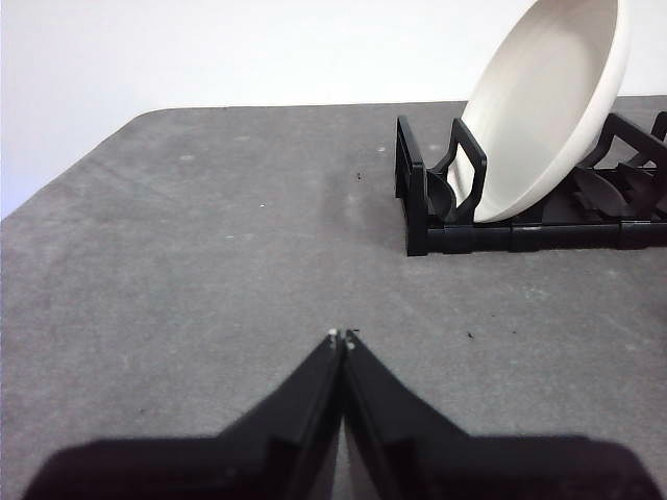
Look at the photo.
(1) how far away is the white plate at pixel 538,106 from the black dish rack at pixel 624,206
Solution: About 106 mm
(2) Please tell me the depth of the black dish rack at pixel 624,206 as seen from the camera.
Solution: About 382 mm
